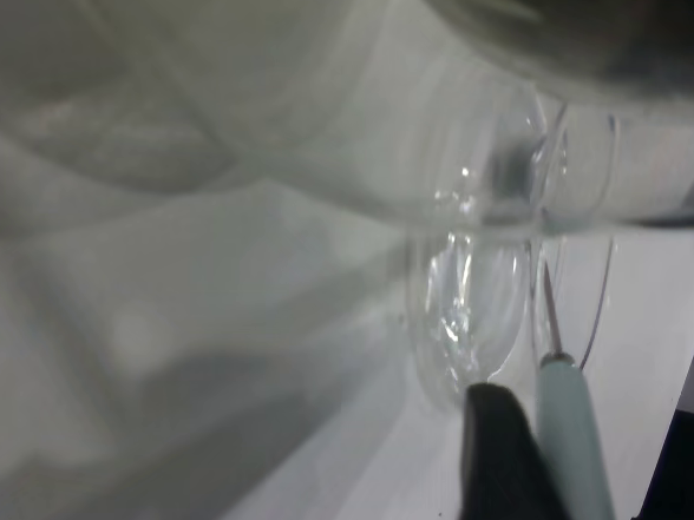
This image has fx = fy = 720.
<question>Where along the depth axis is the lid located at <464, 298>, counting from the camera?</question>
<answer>196 millimetres</answer>
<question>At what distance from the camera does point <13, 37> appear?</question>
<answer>79 millimetres</answer>
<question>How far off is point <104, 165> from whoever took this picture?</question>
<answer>91 millimetres</answer>
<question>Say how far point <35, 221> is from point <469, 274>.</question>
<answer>133 millimetres</answer>
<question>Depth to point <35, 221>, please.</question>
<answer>84 millimetres</answer>
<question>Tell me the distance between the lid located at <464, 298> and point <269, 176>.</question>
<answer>92 millimetres</answer>
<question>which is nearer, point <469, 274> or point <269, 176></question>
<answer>Point <269, 176></answer>
